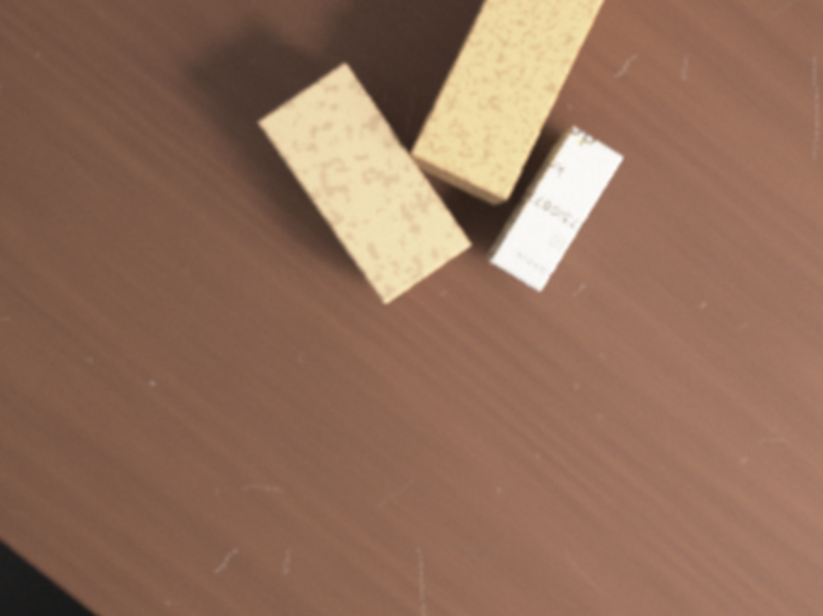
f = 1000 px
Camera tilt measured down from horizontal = 86°
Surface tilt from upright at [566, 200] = 90°
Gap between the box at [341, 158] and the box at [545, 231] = 0.3 in
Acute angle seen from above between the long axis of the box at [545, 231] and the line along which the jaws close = 57°
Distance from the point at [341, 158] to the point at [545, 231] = 2.7 in
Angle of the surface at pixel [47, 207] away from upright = 90°
